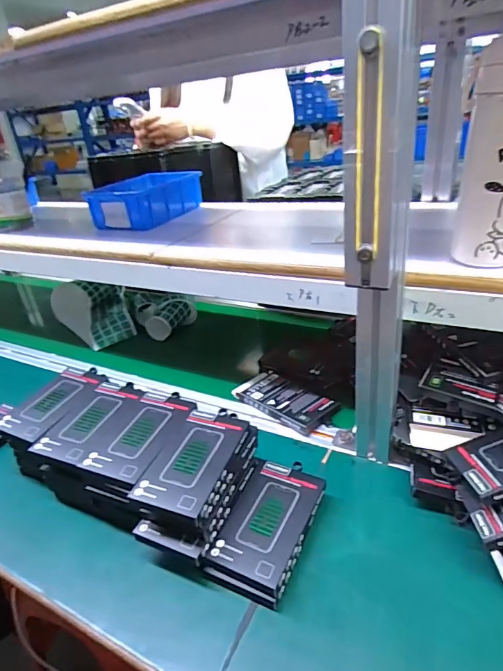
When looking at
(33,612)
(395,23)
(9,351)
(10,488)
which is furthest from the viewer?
(9,351)

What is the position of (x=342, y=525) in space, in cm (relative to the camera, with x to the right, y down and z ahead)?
(10.0, 20.9, 47.0)

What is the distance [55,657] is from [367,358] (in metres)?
0.850

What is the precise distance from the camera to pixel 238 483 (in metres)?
0.468

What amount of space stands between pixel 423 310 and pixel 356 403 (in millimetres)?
130

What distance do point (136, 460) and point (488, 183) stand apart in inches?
17.47

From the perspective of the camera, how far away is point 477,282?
1.367ft

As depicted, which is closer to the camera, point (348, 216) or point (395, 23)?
point (395, 23)

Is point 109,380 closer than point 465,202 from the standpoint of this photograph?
No

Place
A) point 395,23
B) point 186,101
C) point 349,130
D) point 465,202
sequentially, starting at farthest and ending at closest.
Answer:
point 186,101, point 465,202, point 349,130, point 395,23

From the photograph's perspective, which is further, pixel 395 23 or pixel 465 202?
pixel 465 202

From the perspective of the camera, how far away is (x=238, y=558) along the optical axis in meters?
0.411

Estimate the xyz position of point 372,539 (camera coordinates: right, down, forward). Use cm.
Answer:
(12.9, 21.7, 45.6)

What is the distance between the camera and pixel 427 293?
44.2 centimetres

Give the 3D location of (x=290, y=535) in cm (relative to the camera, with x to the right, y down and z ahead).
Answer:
(3.8, 19.9, 42.5)

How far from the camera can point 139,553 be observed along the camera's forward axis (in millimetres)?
459

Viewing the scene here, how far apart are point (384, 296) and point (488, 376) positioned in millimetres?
154

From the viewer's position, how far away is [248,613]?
0.391m

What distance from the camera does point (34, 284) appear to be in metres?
1.354

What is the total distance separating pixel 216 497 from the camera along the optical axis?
1.413ft

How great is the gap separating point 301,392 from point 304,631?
0.314m

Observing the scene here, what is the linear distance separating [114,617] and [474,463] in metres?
0.378

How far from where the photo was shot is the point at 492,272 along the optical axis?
1.376 feet
